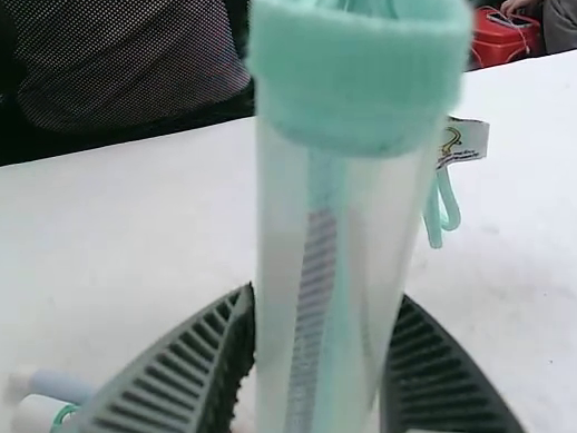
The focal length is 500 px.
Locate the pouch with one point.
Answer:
(346, 208)

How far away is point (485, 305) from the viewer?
29.8 cm

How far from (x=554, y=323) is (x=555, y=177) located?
0.155 m

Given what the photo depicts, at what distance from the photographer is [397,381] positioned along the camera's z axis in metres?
0.096

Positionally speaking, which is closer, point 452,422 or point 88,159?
point 452,422

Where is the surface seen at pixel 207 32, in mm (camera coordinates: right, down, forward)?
(-94, -215, 581)

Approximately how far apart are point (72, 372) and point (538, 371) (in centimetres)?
24.3

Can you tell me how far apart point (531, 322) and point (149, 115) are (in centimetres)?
48.8

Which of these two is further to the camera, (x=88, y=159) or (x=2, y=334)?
(x=88, y=159)

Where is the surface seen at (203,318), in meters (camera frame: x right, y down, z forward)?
(-0.019, 0.023, 0.115)

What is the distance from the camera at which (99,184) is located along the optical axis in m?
0.416

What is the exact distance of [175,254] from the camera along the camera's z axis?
1.125 ft

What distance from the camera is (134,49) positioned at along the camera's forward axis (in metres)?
0.559

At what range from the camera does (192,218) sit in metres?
0.373

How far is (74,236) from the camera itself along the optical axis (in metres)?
0.364

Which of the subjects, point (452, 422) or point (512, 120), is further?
point (512, 120)

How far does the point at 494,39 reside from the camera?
1724mm

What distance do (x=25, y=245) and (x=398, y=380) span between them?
335 millimetres
